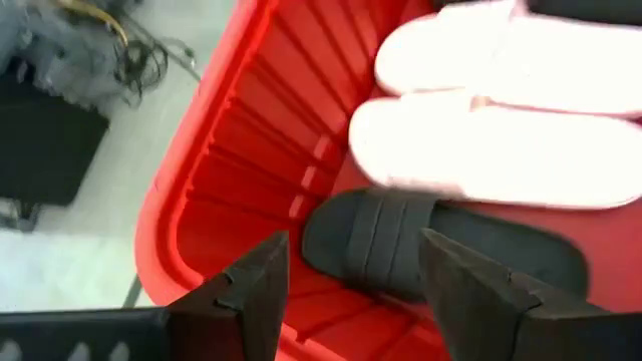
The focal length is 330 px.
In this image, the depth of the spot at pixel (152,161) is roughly 68 in.
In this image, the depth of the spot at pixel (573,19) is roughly 11 in.
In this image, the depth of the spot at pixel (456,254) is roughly 3 in.
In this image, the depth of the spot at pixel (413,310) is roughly 11 in.
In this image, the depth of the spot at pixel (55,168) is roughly 68 in.
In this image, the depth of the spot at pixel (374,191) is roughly 12 in.
